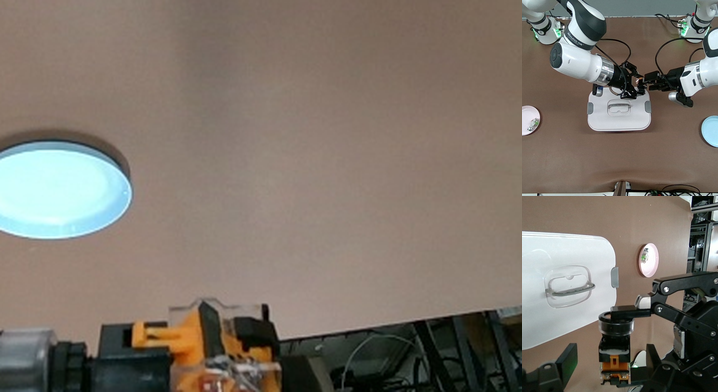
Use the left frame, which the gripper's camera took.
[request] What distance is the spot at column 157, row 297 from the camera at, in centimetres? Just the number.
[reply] 102.6
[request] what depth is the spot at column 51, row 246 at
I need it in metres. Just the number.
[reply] 0.839
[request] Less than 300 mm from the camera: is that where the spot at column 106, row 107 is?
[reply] nope
